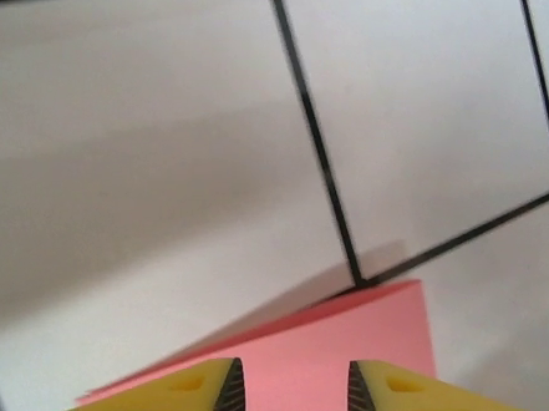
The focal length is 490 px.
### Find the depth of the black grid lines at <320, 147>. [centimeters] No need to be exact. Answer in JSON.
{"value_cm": 14}

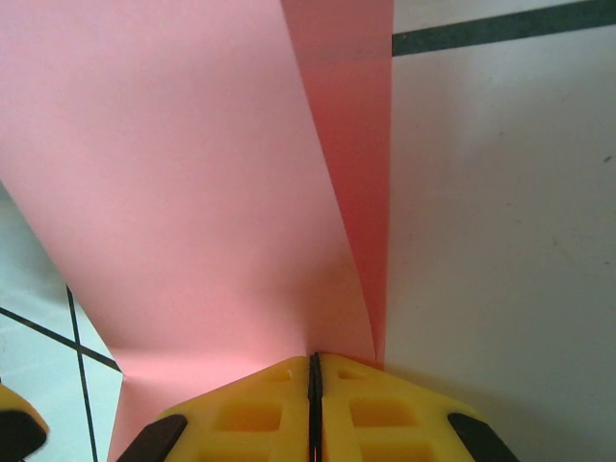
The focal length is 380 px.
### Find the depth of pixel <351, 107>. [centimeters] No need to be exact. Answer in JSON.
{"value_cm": 8}

